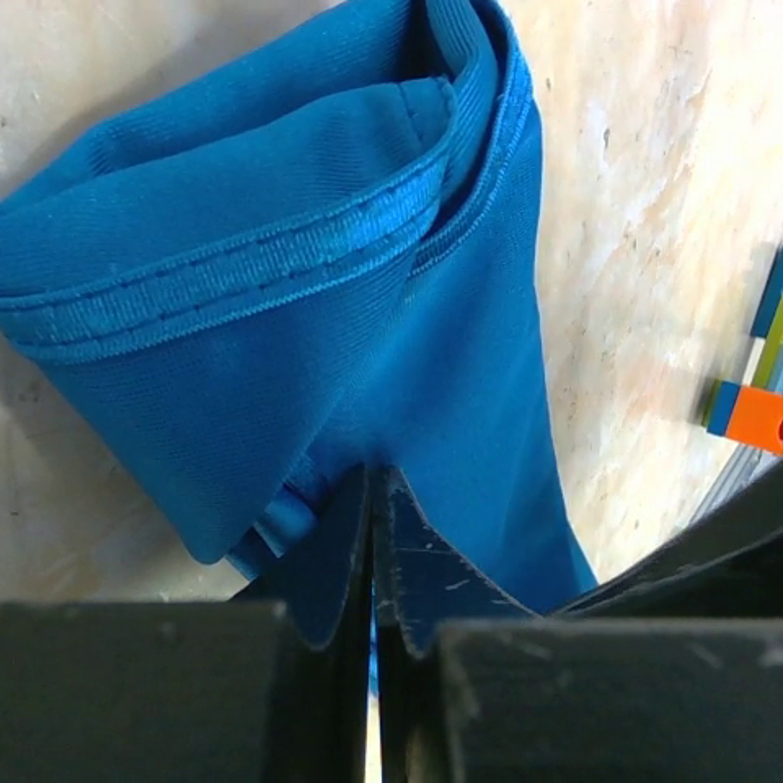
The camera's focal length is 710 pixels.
From the hand's current position, the cloth at 253,273 is to the left.
